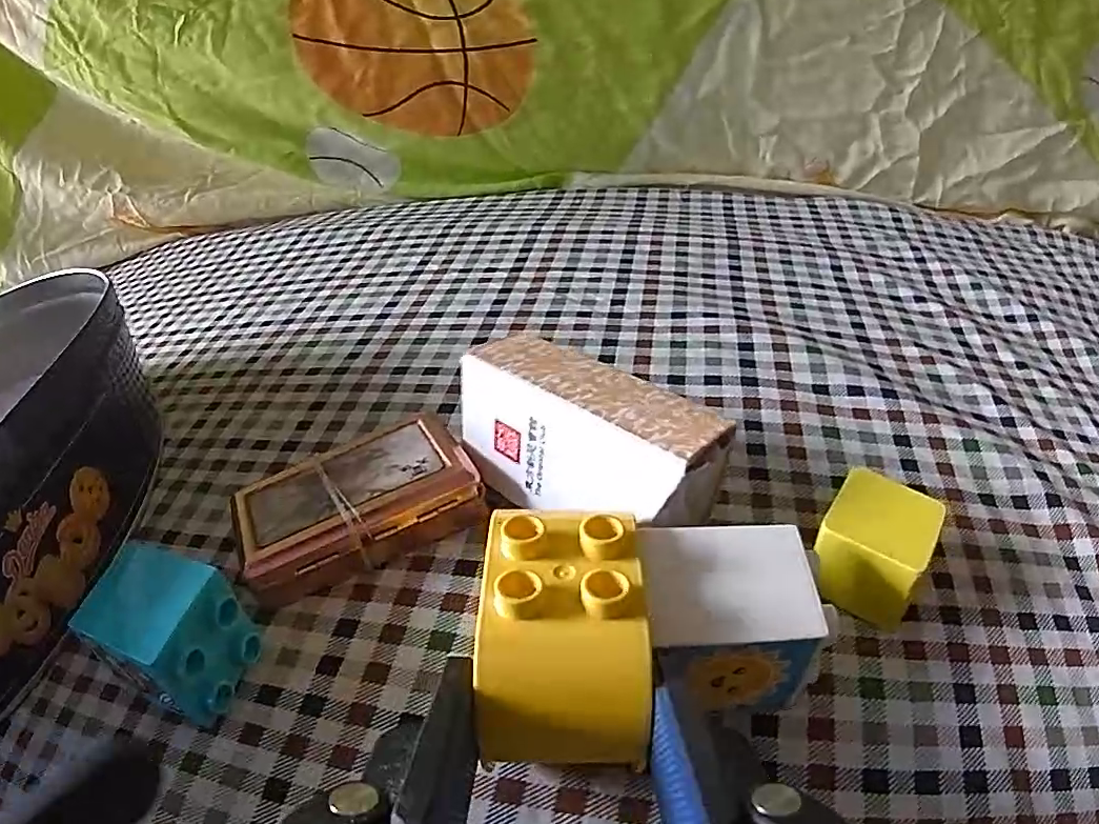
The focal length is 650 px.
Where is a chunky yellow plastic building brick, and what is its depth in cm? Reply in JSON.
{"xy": [560, 622], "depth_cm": 11.0}
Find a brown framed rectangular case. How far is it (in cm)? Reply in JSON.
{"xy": [395, 489], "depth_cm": 18.0}
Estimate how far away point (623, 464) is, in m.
0.157
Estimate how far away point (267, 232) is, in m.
0.406
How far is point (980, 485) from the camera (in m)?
0.187
